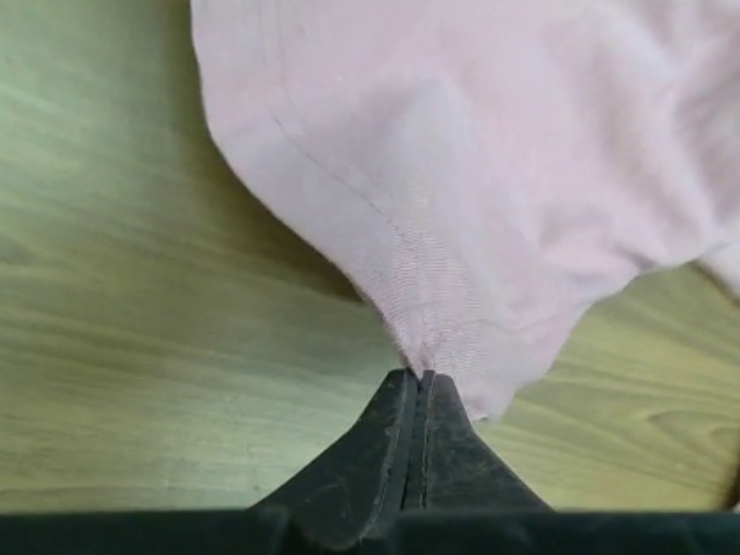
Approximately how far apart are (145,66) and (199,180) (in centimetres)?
3.3

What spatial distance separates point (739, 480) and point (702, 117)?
18.5cm

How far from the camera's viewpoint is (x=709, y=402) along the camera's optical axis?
0.309 metres

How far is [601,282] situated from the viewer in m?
0.251

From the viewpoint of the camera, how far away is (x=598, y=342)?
0.904 feet

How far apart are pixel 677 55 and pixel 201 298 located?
0.666ft

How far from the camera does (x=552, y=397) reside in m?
0.268

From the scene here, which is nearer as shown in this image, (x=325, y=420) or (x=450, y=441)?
(x=450, y=441)

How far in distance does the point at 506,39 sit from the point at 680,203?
0.090 m

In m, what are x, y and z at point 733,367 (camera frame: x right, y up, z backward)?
(0.176, -0.043, -0.314)

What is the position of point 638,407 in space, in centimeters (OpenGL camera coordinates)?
(11.8, -5.7, -28.9)

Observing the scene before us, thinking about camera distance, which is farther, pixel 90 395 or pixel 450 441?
pixel 90 395

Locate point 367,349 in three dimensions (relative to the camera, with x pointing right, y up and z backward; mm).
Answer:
(0, -24, -233)

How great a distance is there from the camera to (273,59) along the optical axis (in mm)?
204

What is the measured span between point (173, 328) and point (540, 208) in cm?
12.8

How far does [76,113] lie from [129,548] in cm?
18.0

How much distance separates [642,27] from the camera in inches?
9.99

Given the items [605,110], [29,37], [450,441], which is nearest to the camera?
[450,441]

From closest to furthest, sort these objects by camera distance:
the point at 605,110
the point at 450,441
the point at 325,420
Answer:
the point at 450,441
the point at 325,420
the point at 605,110

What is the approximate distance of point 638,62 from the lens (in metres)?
0.251

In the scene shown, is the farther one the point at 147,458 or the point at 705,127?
the point at 705,127

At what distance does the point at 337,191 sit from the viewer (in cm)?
19.9

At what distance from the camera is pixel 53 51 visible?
18.9cm
